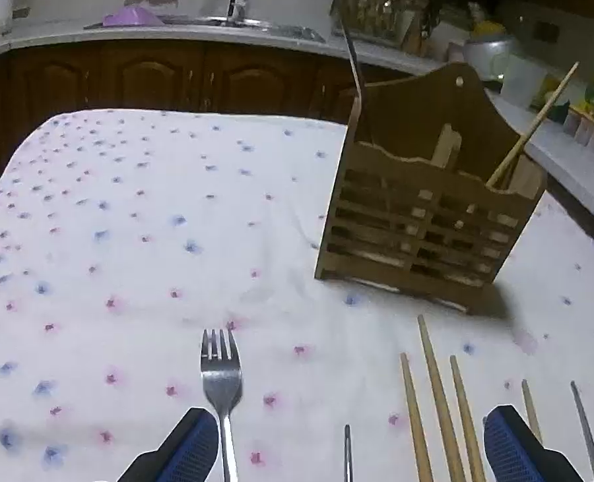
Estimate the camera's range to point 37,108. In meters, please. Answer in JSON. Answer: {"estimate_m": 1.155}
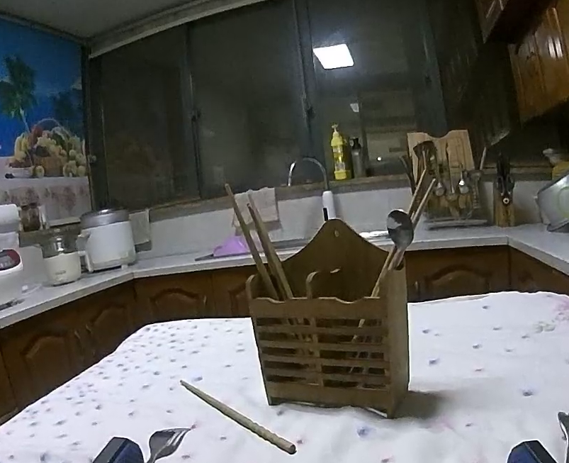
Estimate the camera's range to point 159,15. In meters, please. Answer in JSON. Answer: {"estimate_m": 2.376}
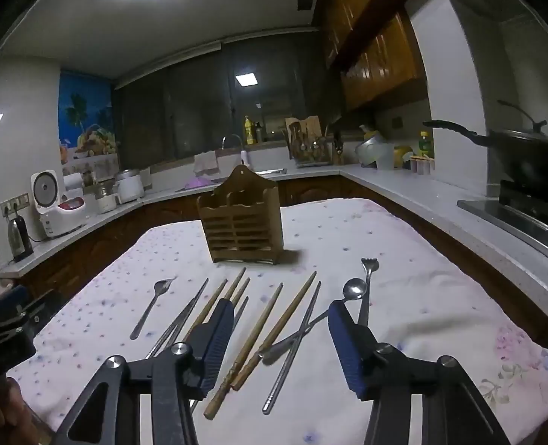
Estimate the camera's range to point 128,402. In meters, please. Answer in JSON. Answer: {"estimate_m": 0.047}
